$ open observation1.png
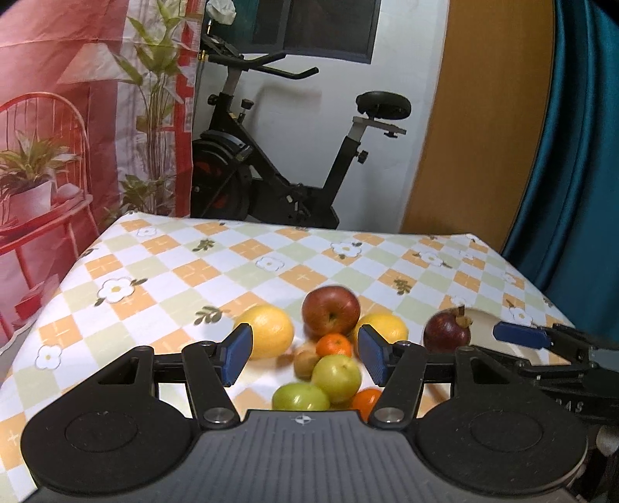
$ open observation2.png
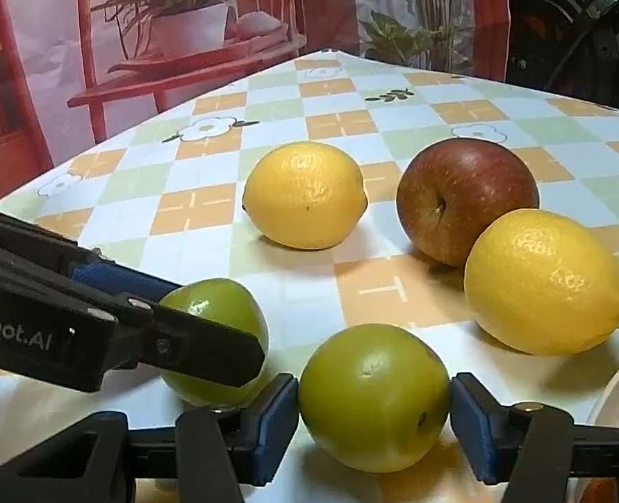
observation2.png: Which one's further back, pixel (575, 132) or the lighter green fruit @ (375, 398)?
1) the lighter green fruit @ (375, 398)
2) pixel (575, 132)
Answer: 2
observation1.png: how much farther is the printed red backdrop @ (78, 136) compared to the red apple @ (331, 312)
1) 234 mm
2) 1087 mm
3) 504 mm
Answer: 1
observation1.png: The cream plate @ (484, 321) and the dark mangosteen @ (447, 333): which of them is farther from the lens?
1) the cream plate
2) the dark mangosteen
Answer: 1
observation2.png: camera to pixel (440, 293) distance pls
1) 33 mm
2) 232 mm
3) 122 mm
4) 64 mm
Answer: 2
